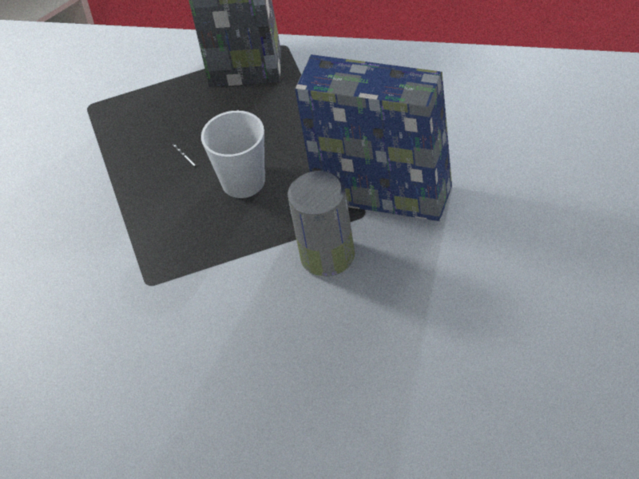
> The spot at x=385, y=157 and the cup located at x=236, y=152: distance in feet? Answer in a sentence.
The 3D distance between the spot at x=385, y=157 and the cup located at x=236, y=152 comes to 0.8ft.
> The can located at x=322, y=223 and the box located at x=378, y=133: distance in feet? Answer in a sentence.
The 3D distance between the can located at x=322, y=223 and the box located at x=378, y=133 comes to 0.4ft.
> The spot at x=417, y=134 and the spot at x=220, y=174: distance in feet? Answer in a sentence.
The 3D distance between the spot at x=417, y=134 and the spot at x=220, y=174 comes to 0.9ft.
